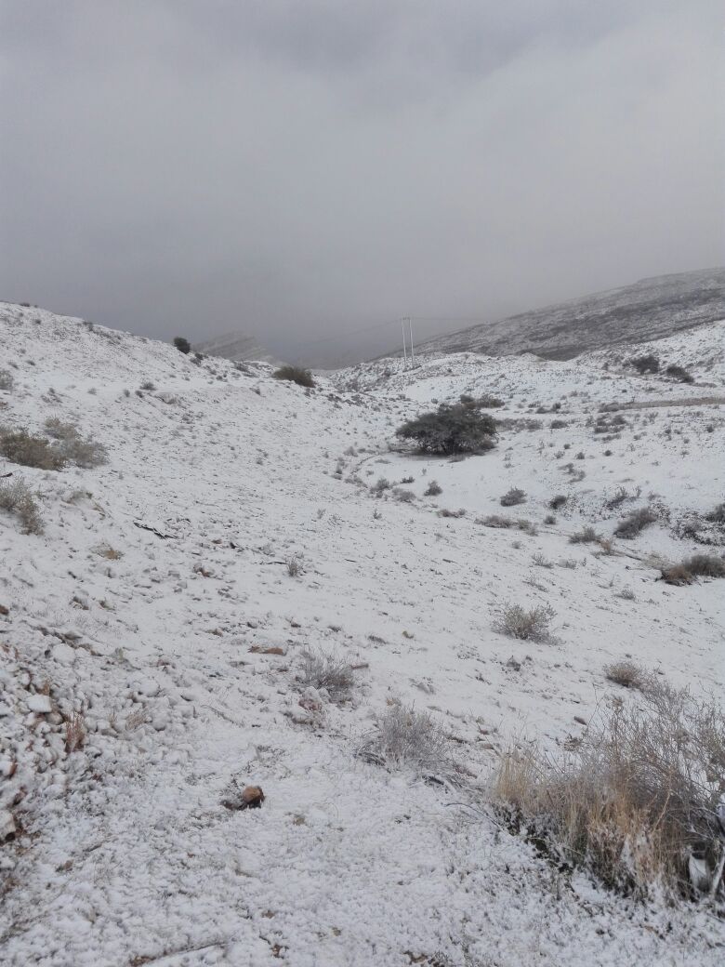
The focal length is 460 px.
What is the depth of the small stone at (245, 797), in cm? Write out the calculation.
Opposite edges: (221, 802), (264, 795)
True size ≈ 22.6 cm
Size in the image = sqrt((264 - 221)^2 + (802 - 795)^2) = 44 px
Depth = focal length * true size / size in the image = 460 * 22.6 / 44 = 236.3 cm
